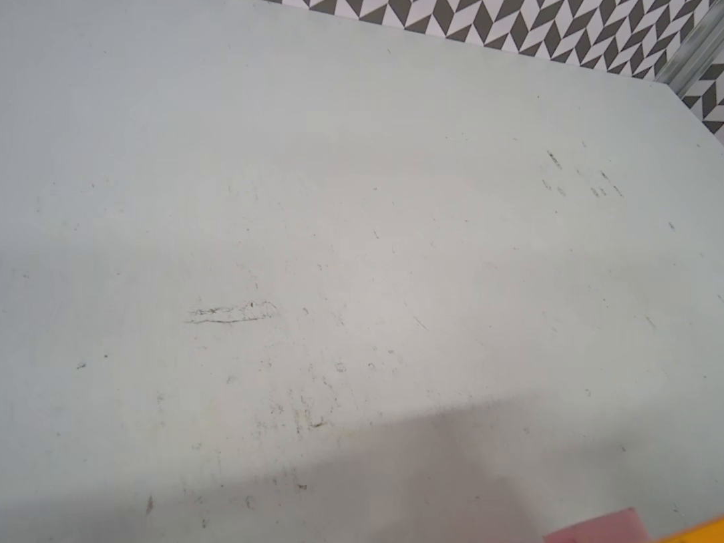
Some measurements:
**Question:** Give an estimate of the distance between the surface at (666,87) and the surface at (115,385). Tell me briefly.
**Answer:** distance from the surface at (666,87) to the surface at (115,385) is roughly 0.735 m

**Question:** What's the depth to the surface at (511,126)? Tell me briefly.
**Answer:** Measured from the camera, the surface at (511,126) is 0.424 m away.

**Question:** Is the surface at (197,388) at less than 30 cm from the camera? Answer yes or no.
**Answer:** yes

